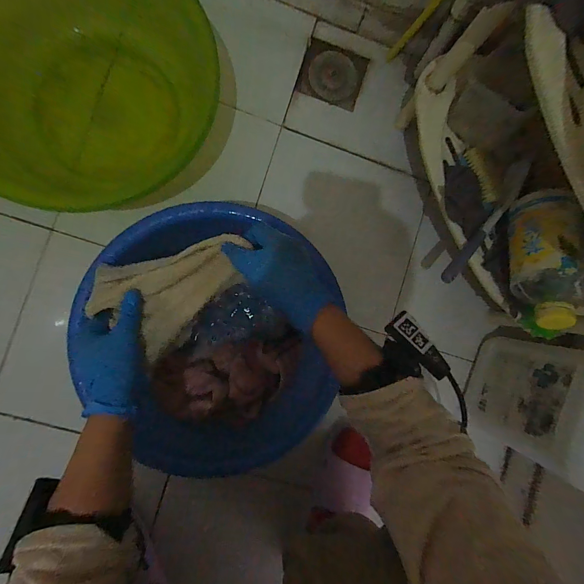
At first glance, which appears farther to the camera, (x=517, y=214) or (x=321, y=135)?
(x=321, y=135)

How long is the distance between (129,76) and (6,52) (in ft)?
0.54

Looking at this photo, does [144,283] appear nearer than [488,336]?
Yes

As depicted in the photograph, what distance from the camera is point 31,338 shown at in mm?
524

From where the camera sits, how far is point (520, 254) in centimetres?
42.9

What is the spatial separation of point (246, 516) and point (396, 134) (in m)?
0.73

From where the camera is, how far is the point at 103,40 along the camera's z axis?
50.9cm

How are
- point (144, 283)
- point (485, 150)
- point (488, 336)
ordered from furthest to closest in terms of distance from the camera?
point (488, 336) > point (485, 150) > point (144, 283)

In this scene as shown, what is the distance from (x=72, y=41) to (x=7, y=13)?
7.9cm

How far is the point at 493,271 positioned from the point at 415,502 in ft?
1.29

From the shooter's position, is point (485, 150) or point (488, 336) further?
point (488, 336)

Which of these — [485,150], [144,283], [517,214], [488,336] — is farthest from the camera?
[488,336]

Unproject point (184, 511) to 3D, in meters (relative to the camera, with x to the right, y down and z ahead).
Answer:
(-0.182, 0.372, 0.524)

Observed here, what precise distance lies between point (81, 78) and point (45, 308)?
0.39 metres

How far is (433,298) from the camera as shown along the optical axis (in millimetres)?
598

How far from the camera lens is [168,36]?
480mm

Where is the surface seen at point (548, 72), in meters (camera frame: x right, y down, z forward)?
(0.238, -0.204, 0.287)

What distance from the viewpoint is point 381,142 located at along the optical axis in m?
0.57

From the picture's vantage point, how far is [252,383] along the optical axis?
48.2 cm

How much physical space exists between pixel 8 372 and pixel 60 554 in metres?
0.40

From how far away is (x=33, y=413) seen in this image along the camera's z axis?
1.750ft

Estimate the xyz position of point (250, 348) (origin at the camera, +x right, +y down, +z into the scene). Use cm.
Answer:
(-6.6, 8.9, 48.7)

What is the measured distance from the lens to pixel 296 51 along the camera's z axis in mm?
557
